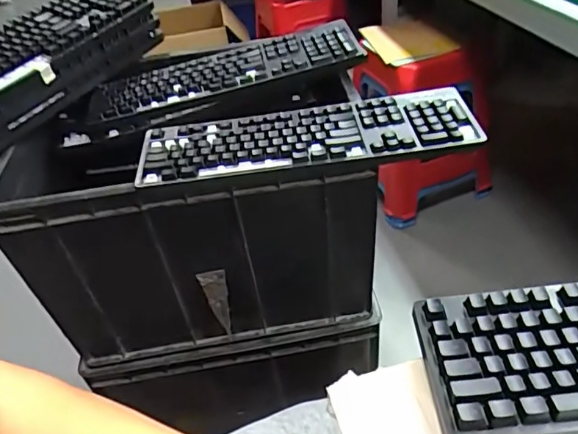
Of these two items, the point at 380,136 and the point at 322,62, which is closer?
the point at 380,136

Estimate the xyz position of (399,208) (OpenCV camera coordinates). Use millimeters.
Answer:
(372, -28, 1714)

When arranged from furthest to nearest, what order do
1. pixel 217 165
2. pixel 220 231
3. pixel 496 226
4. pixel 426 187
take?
pixel 496 226, pixel 426 187, pixel 220 231, pixel 217 165

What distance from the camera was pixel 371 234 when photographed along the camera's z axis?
80.9cm

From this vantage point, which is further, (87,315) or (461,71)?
(461,71)

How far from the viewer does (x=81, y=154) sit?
91.9 centimetres

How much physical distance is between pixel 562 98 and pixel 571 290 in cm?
148.3

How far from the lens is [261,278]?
0.859m

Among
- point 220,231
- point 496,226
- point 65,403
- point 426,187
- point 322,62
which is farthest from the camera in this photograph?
point 496,226

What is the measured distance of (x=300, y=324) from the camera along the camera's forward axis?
920mm

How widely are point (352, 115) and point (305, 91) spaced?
0.170 m

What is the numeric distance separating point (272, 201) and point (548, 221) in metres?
1.533

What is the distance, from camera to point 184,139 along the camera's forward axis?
2.339ft

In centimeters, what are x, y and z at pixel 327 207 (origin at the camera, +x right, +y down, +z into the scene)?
(5.6, -1.5, 75.3)

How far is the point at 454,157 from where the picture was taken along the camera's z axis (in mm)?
1584

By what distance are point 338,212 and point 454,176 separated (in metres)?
1.013

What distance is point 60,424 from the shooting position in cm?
33.3

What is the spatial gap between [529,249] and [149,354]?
5.028 ft

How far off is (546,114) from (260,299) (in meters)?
1.341

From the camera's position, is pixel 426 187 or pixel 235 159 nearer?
pixel 235 159

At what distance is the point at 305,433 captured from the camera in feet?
1.956

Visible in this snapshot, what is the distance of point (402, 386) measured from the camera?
45.2 cm

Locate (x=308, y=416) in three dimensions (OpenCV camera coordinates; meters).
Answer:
(0.024, 0.244, 0.629)
